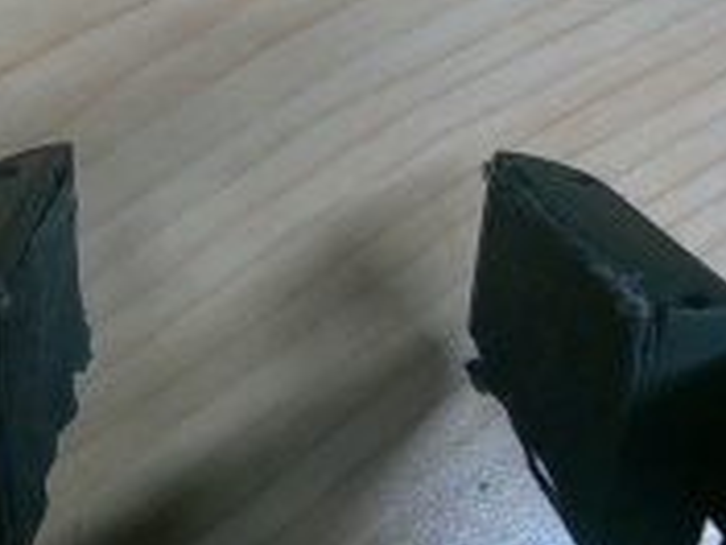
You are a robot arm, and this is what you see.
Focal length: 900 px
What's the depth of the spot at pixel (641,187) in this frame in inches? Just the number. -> 5.2
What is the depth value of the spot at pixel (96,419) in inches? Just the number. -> 4.0
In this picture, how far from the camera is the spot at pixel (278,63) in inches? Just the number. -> 4.8
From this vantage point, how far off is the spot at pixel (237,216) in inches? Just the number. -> 4.5
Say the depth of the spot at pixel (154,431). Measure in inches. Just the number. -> 4.0
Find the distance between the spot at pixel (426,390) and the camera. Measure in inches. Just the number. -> 4.5
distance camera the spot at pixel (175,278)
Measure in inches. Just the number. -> 4.3
